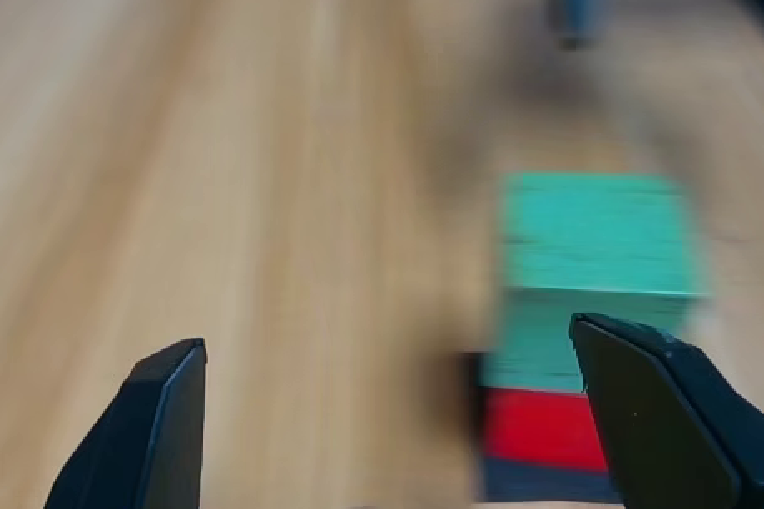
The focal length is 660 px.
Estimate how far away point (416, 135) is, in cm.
30.6
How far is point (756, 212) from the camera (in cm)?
25.8
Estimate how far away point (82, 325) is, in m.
0.249
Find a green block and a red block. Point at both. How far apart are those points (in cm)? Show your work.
Green block: at (596, 243), depth: about 16.0 cm
Red block: at (545, 428), depth: about 18.8 cm
Gap across the image: about 5.0 cm
Depth gap = 18.8 - 16.0 = 2.8 cm
Distance = sqrt(gap across the image^2 + depth gap^2) = sqrt(5.0^2 + 2.8^2) = 5.7 cm
